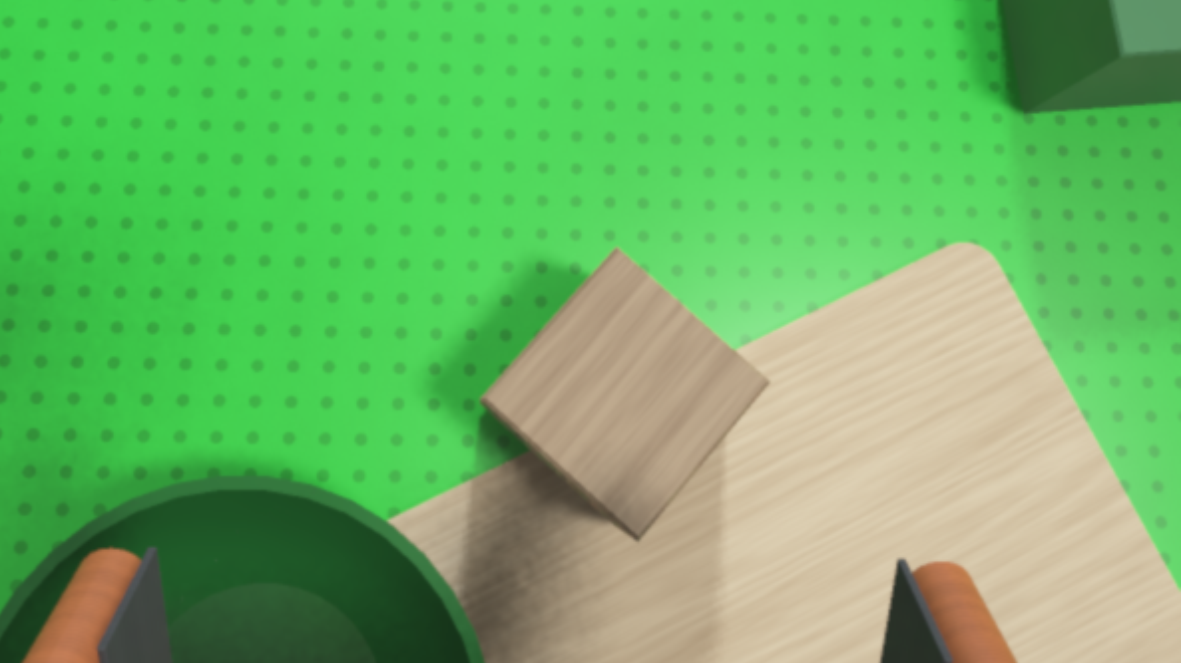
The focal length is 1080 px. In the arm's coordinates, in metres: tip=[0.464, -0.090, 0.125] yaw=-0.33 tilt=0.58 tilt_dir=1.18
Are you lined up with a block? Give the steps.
Block: at (624, 395)
Where the gripper would land: (506, 530)
Gap right in the image ≈ 0.025 m
Gap up in the image ≈ 0.033 m
Image right, in the arm's axes = (cos(yaw), sin(yaw)) = (cos(-0.33), sin(-0.33)) = (0.946, -0.324)
Image up, in the arm's axes = (-sin(yaw), cos(yaw)) = (0.324, 0.946)
Move = gap right * image right + gap up * image up = 0.025 * (0.946, -0.324) + 0.033 * (0.324, 0.946) = (0.034, 0.023) m
New position = tip + move = (0.464, -0.090) + (0.034, 0.023) = (0.498, -0.067) m
Length of the move = sqrt(0.034^2 + 0.023^2) = 0.041 m
Lined up (within 0.02 m)? 0.041 >= 0.02, so no
